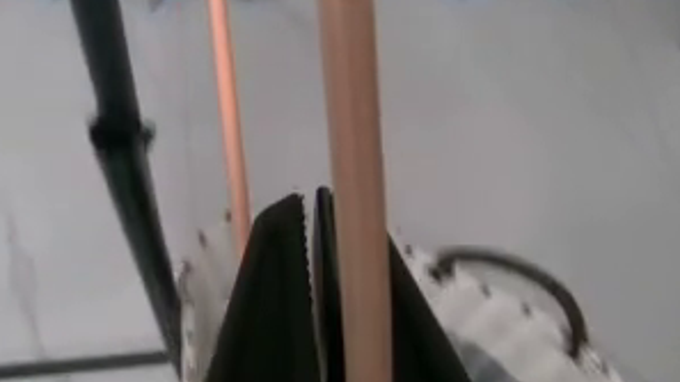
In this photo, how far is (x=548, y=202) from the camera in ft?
4.119

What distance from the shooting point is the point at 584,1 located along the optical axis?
1445 millimetres

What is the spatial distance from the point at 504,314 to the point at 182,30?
2.799 ft

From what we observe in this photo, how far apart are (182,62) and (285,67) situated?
0.179 metres

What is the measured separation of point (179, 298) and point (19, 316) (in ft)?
1.836

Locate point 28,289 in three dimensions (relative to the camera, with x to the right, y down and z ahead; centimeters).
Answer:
(-46.7, 14.7, 106.1)

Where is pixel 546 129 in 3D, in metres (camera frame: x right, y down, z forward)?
(0.343, -0.103, 1.316)

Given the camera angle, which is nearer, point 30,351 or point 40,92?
point 30,351

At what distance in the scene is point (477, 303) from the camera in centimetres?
69.6

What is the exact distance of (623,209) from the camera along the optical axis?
1269 millimetres

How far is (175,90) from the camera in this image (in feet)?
4.112

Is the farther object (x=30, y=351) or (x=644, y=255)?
(x=644, y=255)

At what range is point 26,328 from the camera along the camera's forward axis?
103.3 centimetres

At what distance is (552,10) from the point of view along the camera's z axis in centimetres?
142.8

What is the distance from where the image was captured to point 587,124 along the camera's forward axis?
4.372ft

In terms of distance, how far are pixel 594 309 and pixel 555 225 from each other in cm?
14.6

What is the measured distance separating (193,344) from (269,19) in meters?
0.844

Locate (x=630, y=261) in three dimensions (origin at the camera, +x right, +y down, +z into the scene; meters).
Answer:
(0.455, 0.114, 1.230)

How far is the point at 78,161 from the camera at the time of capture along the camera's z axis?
1.167 m

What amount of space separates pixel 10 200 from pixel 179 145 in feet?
0.932
